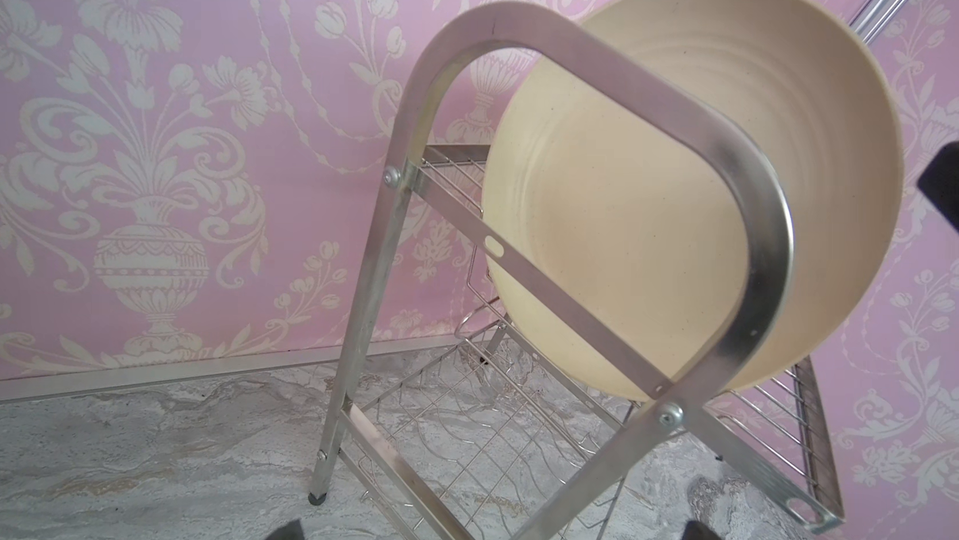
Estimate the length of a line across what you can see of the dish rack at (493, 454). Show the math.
Actual span: about 27.4 cm
Edge pixels: (354, 297), (820, 405)
Span in pixels = sqrt((820 - 354)^2 + (405 - 297)^2) = 478 px
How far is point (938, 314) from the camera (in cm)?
58.4
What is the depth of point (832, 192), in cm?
18.6
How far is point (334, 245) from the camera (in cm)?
43.7
